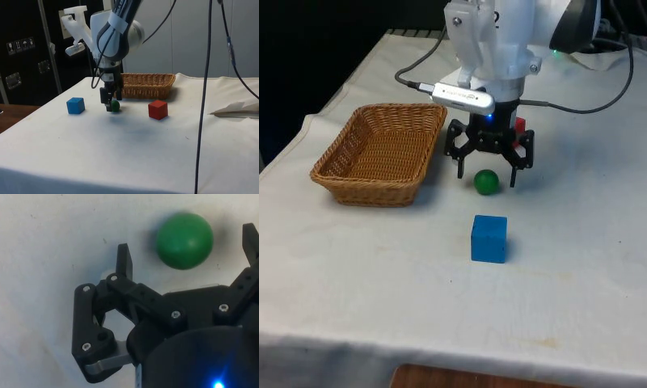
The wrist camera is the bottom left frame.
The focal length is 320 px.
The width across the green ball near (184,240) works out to 4.3 centimetres.
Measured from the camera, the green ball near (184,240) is 22.8 centimetres away.
